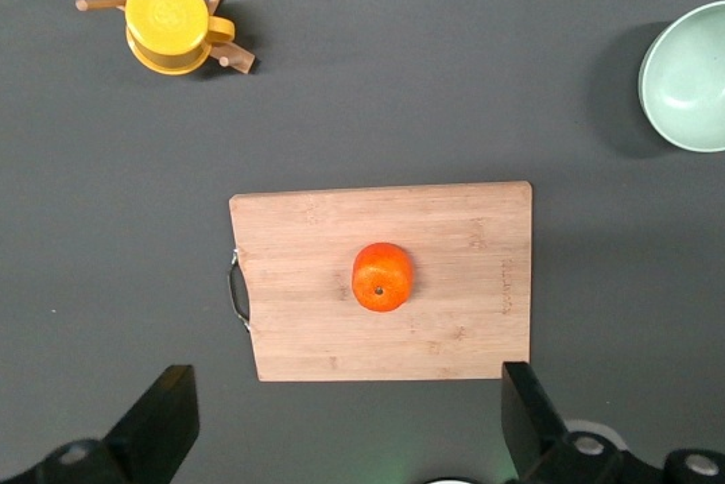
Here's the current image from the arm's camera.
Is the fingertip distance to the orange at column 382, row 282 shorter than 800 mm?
yes

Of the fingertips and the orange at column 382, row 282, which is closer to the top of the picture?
the orange at column 382, row 282

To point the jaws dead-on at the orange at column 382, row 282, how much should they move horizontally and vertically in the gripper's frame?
right by 8 mm and down by 54 mm

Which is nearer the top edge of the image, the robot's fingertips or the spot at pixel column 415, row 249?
the spot at pixel column 415, row 249

